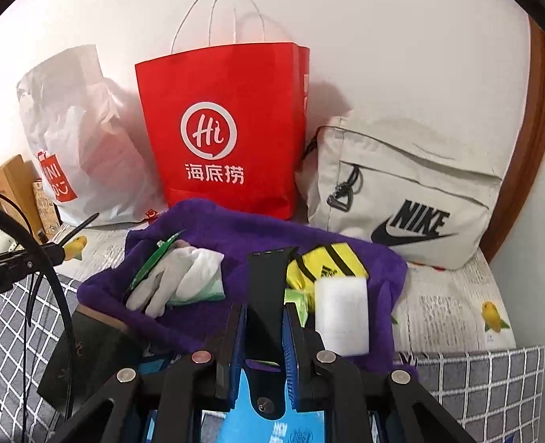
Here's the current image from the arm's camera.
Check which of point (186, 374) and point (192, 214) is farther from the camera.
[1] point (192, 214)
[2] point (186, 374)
[1] point (192, 214)
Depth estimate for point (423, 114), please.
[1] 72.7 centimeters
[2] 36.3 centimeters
[2] 36.3 centimeters
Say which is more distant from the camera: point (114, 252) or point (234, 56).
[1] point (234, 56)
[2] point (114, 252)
[2] point (114, 252)
